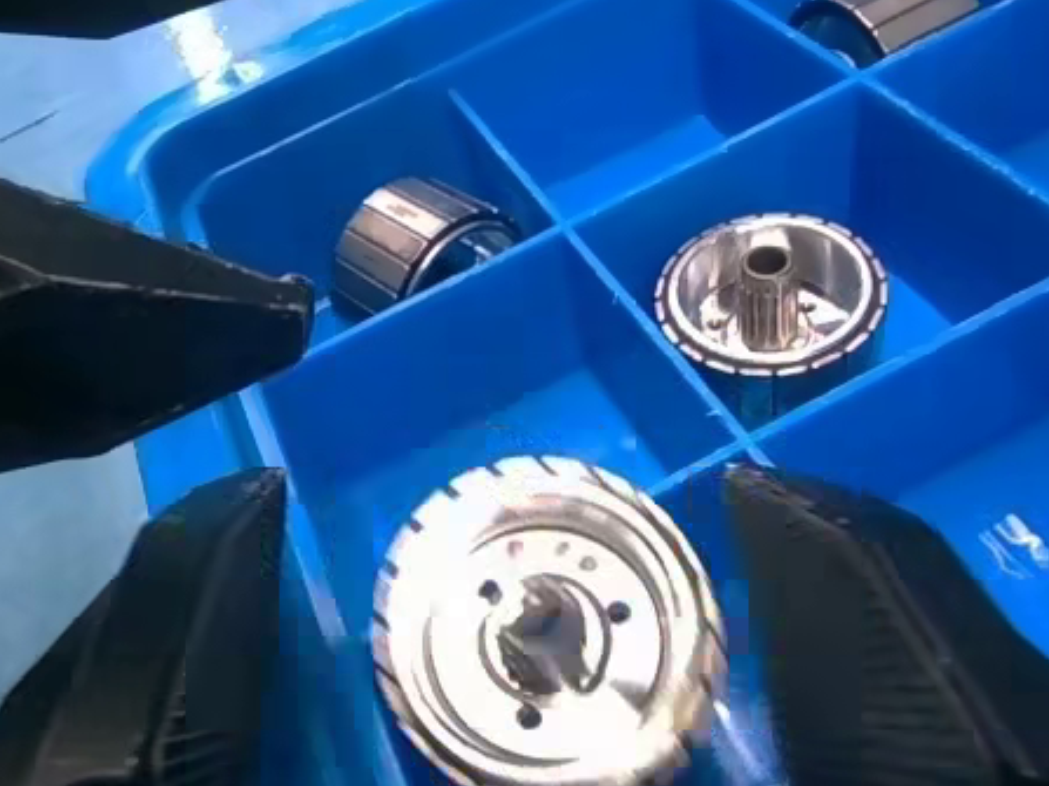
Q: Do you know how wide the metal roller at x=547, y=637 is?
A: about 4.2 cm
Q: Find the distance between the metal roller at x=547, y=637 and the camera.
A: about 10.9 cm
